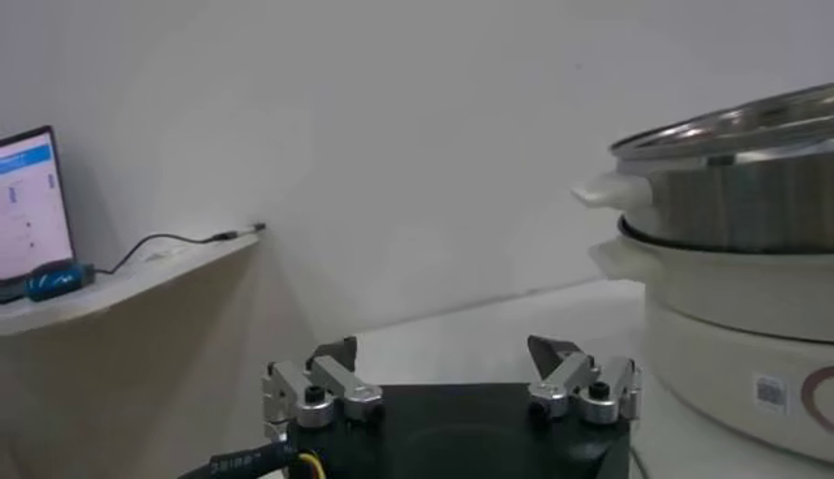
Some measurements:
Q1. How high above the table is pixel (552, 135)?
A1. Its height is 23.6 centimeters.

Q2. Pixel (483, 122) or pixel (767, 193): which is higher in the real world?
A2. Pixel (483, 122) is higher.

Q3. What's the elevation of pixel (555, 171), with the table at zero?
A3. Its height is 18.2 centimeters.

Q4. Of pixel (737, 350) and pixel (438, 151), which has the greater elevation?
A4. It's pixel (438, 151).

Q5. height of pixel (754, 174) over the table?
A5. Its height is 19.4 centimeters.

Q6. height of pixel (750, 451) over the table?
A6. Its height is 0.0 centimeters.

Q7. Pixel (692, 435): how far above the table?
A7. Its height is 0.0 centimeters.

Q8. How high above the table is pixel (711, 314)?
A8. It's 9.6 centimeters up.

